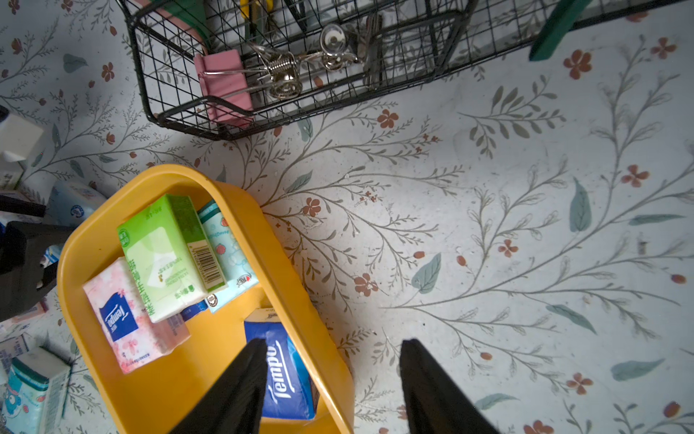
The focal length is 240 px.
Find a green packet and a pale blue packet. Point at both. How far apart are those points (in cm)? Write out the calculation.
Green packet: at (170, 255), depth: about 17.2 cm
Pale blue packet: at (239, 275), depth: about 19.9 cm
Gap in the image plane: about 4.3 cm
Depth gap = 19.9 - 17.2 = 2.7 cm
Distance = sqrt(gap in the image plane^2 + depth gap^2) = sqrt(4.3^2 + 2.7^2) = 5.1 cm
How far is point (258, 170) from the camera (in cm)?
22.4
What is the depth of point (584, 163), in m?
0.172
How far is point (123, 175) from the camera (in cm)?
25.6
